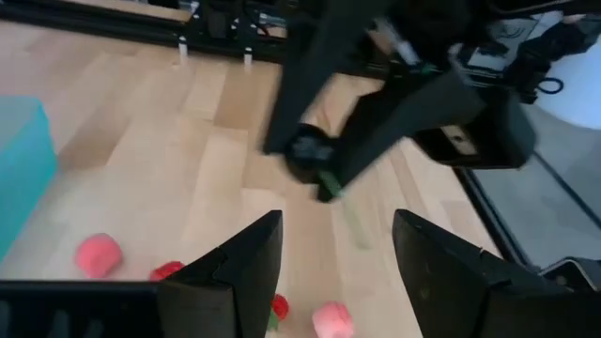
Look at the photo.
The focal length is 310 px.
Question: Point (52, 248) and point (456, 258): which one is nearer to the camera?
(1) point (52, 248)
(2) point (456, 258)
Answer: 2

Question: Point (305, 317) and point (559, 154): which one is nearer to the camera?
(1) point (305, 317)
(2) point (559, 154)
Answer: 1

Question: Point (392, 306) and point (403, 135): which one is nearer to the camera?
(1) point (392, 306)
(2) point (403, 135)
Answer: 2

Question: Need depth of point (321, 307) from the camera.
(1) 46.2 cm
(2) 11.3 cm
(3) 22.8 cm
Answer: 3

